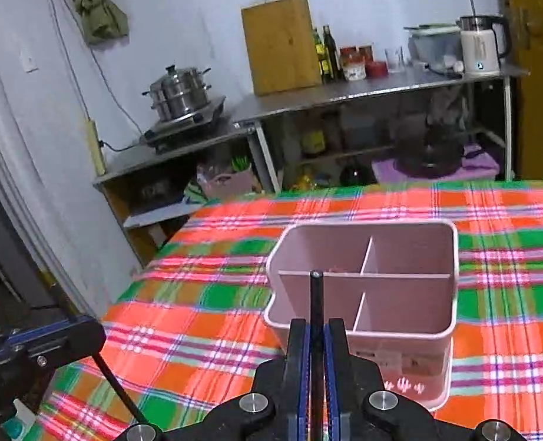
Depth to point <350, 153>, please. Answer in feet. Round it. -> About 5 ft
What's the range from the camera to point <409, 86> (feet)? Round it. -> About 4 ft
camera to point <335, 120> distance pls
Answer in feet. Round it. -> About 5 ft
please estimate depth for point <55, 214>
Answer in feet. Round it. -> About 4 ft
